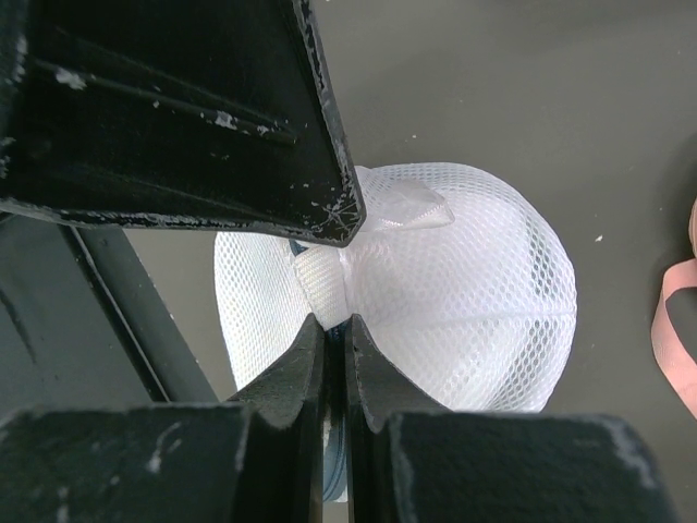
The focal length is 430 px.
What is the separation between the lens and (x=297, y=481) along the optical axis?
0.180 feet

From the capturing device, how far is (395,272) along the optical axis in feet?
0.54

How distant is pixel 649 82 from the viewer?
32.1 centimetres

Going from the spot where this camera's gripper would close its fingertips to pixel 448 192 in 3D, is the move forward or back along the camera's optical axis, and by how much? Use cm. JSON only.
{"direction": "forward", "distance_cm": 3.8}

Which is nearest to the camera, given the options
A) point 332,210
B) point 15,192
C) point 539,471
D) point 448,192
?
point 539,471

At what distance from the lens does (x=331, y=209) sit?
0.360 ft

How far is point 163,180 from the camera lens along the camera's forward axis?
0.271 feet

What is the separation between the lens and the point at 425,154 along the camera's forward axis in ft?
1.05

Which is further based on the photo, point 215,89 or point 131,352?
point 131,352

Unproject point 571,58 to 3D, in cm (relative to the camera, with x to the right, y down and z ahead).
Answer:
(17.1, -15.9, 32.4)

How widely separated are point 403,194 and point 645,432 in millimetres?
271

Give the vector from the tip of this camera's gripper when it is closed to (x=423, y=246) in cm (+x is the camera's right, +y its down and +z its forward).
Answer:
(3.4, -2.7, 2.2)

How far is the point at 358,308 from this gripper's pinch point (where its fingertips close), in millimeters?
10

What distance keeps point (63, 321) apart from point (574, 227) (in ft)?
1.26

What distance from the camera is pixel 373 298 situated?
0.16 metres

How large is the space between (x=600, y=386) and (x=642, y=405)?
0.105ft

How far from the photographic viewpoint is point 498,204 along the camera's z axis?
18.8 centimetres

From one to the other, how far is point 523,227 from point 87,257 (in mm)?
310

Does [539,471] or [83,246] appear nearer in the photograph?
[539,471]

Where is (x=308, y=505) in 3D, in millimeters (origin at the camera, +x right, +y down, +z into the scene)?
(-6, 36, 64)

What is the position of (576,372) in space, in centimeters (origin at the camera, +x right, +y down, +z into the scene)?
(16.5, 7.7, 30.6)

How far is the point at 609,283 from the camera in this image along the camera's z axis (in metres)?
0.31

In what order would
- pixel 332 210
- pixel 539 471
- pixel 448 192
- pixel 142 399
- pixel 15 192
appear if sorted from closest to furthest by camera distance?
pixel 539 471
pixel 15 192
pixel 332 210
pixel 448 192
pixel 142 399

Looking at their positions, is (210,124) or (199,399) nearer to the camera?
(210,124)

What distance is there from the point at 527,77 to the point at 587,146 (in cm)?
6.9

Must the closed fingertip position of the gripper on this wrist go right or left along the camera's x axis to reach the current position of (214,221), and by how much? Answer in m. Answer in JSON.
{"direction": "left", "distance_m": 0.025}

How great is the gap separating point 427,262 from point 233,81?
4.33 inches
